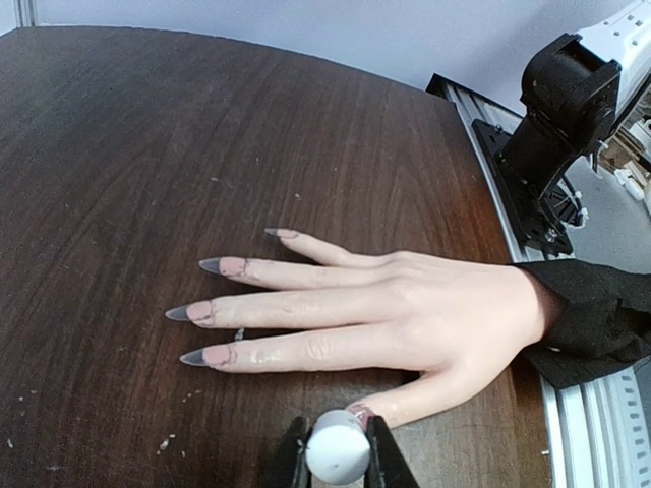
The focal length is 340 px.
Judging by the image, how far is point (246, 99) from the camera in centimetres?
27.8

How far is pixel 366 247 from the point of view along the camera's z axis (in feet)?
0.68

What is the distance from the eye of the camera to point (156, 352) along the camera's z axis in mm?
136

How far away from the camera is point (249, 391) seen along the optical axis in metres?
0.14

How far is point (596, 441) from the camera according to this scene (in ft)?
0.53

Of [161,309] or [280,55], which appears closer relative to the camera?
[161,309]

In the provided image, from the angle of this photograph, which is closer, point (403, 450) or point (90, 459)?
point (90, 459)

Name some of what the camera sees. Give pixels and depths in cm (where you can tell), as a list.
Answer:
- thumb nail (363, 413)
- black sleeve (590, 315): 16.3 cm
- metal rail (600, 437): 16.3 cm
- white round brush cap (338, 458): 7.2 cm

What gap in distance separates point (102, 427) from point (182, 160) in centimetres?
17.1

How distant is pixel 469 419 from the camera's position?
156 mm

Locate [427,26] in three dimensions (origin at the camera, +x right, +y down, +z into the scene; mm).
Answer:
(127, -311, 386)

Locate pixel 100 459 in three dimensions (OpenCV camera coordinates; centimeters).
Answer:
(-9.5, 8.3, 10.0)

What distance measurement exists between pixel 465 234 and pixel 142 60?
14.15 inches

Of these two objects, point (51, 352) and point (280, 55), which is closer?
point (51, 352)

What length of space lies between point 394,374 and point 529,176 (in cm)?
24.2

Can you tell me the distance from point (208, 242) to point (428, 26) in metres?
0.42

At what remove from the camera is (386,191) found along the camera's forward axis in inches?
9.70

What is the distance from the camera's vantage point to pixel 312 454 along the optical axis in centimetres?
7.2
